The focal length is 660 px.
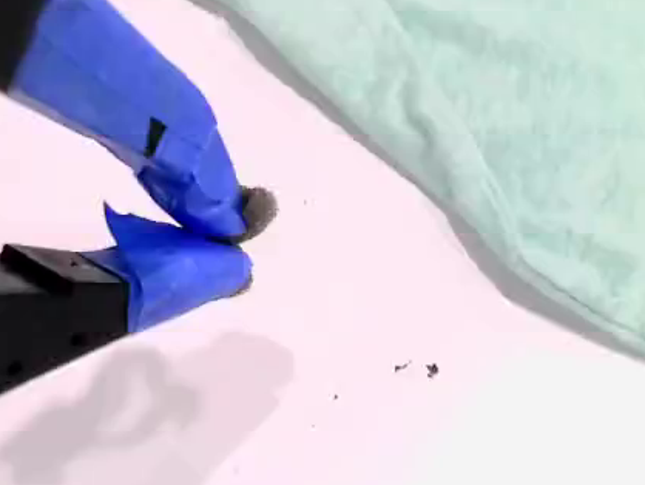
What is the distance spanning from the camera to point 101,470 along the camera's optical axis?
164 millimetres

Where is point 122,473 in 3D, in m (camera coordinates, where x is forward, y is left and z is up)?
(0.163, 0.050, -0.063)

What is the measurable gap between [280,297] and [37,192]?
0.281ft

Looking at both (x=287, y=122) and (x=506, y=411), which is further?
(x=287, y=122)

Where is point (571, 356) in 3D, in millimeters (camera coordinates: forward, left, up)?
(153, -57, -29)

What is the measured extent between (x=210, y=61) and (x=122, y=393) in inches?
4.42

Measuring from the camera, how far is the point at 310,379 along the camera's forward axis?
163 millimetres

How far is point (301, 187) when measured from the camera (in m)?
0.186

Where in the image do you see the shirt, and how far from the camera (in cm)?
(525, 84), 18.1 cm

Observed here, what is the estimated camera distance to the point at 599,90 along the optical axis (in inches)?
6.95

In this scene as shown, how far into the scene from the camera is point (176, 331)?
0.176 metres

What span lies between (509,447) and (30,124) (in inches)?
6.83

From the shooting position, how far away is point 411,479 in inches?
5.86

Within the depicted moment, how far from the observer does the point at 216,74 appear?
0.205 meters

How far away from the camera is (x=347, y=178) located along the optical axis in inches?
7.24

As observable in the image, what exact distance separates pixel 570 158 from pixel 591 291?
3.9 cm
